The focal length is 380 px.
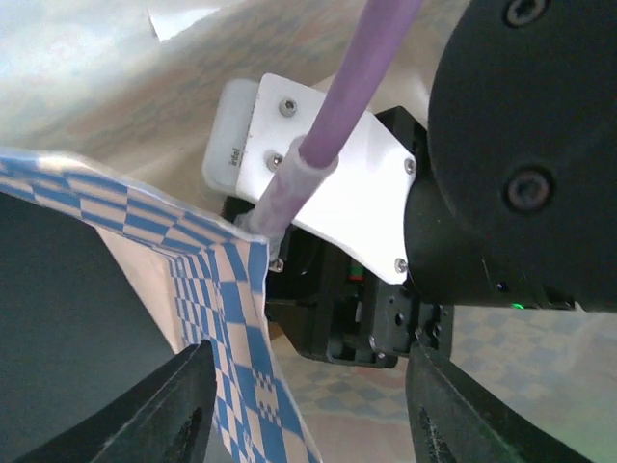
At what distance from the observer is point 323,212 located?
0.395 ft

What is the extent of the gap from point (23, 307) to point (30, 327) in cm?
1.6

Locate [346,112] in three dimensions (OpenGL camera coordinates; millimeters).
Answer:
(7, 24, -74)

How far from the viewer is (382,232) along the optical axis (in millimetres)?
136

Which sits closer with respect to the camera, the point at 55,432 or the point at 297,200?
the point at 297,200

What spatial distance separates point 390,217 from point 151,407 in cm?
10.2

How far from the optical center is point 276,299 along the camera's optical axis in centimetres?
18.1

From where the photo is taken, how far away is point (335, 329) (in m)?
0.15

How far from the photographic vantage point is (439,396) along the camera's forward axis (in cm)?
7.2

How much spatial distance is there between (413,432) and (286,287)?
0.327 feet

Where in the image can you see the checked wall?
[223,290]

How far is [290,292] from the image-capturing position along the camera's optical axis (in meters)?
0.17

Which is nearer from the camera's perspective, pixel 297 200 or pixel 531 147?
pixel 531 147

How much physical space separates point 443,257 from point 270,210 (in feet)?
0.22

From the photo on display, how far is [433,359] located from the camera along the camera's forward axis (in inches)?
3.18

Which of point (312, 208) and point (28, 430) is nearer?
point (312, 208)

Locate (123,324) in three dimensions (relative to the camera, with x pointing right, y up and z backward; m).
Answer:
(-0.150, -0.073, -0.303)

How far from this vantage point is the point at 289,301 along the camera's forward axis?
0.565ft
